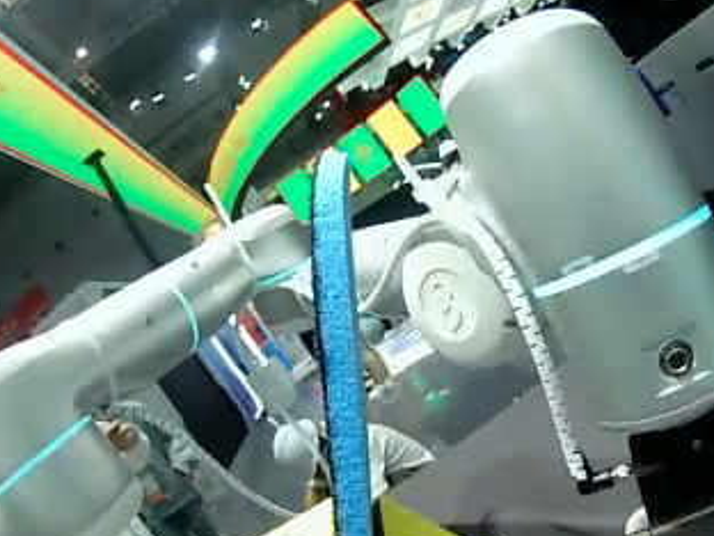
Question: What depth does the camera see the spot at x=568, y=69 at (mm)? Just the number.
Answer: 172

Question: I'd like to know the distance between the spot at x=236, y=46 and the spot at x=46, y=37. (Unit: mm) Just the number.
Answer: 2842

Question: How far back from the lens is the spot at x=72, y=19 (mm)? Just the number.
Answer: 4536

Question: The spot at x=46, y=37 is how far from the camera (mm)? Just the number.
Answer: 4507

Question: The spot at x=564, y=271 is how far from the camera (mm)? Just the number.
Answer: 184

